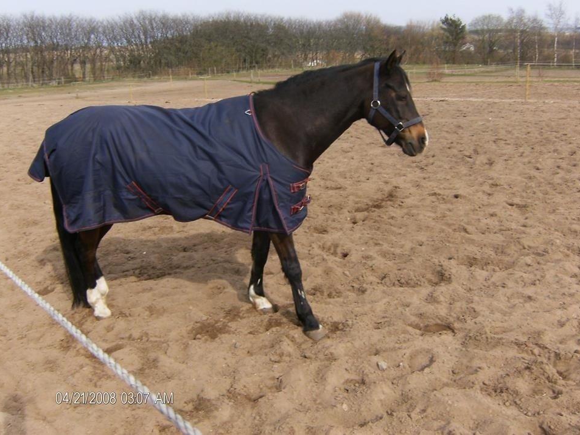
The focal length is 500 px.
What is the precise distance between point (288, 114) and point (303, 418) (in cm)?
189

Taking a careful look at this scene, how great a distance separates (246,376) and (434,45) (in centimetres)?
4171

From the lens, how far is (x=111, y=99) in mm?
22620

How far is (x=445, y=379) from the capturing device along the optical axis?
2.73 m

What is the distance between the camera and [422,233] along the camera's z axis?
4923 mm

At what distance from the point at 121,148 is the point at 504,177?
16.0 feet

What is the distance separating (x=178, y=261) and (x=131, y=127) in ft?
5.46

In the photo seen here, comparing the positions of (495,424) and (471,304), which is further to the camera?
(471,304)

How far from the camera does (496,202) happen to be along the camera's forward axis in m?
5.58

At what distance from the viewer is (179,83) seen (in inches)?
1351

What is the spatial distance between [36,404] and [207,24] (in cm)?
4873

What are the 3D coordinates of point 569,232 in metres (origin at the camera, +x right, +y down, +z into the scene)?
(2.60, 0.14, 4.68)

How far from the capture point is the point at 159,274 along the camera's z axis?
4495mm

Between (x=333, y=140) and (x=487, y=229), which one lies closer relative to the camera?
(x=333, y=140)

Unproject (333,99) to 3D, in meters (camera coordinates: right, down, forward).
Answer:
(0.29, -0.79, 3.38)

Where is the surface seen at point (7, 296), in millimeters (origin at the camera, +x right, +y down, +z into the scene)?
(-2248, 630, 4003)

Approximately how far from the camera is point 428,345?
3.04 metres

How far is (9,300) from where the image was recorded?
12.9 ft

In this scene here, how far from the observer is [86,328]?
11.8 feet

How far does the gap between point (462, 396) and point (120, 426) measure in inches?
68.1

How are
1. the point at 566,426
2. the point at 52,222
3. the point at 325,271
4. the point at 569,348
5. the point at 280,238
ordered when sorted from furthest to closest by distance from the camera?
1. the point at 52,222
2. the point at 325,271
3. the point at 280,238
4. the point at 569,348
5. the point at 566,426

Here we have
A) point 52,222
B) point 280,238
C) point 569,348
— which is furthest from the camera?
point 52,222

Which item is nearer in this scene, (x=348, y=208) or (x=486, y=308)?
(x=486, y=308)
